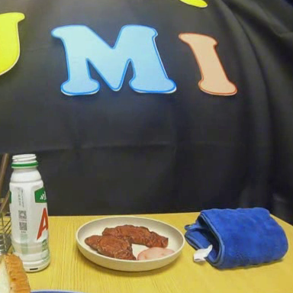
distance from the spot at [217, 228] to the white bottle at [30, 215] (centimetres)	33.3
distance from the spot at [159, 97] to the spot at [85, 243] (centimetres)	56.2
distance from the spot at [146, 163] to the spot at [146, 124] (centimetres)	13.4
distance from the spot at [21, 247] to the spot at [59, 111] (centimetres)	49.8
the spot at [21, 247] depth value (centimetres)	31.1
